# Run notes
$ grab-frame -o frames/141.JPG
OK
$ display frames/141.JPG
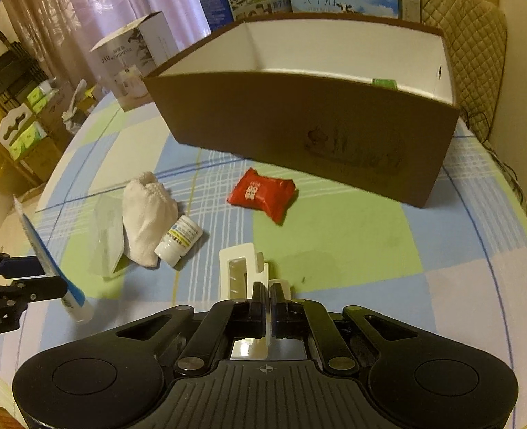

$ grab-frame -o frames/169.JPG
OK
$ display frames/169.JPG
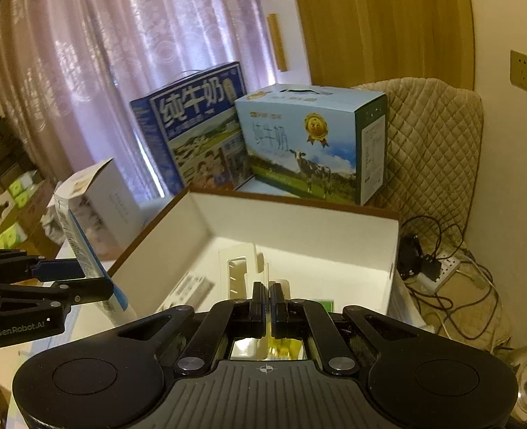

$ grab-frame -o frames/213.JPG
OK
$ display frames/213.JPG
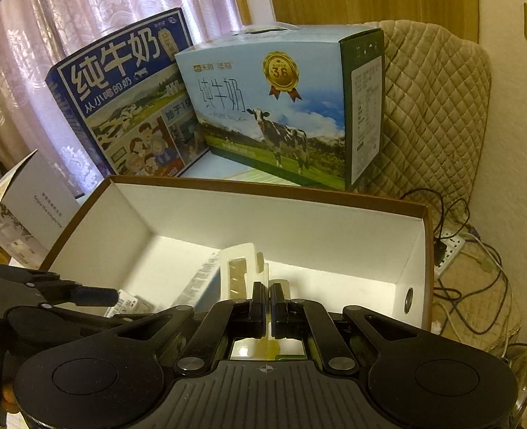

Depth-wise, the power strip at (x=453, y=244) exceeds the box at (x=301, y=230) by 31.3 cm.
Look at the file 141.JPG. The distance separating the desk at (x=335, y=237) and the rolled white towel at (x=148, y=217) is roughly 17.8 cm.
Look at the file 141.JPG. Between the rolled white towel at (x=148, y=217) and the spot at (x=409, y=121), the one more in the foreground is the spot at (x=409, y=121).
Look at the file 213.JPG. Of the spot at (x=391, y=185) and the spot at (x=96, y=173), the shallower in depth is the spot at (x=391, y=185).
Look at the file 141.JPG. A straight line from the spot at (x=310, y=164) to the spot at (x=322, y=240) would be 8.1 cm long.
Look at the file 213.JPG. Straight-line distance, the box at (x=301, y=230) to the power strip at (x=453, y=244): 55.6 cm.
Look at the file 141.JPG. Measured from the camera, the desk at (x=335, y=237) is 22.2 cm away.
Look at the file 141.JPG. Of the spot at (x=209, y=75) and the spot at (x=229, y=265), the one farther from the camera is the spot at (x=209, y=75).
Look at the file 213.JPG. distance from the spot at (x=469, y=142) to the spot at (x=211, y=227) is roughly 61.1 cm
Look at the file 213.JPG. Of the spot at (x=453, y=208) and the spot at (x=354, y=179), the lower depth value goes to the spot at (x=354, y=179).
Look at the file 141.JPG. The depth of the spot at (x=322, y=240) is 22.3 cm.
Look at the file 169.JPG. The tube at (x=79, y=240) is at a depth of 15.5 cm.
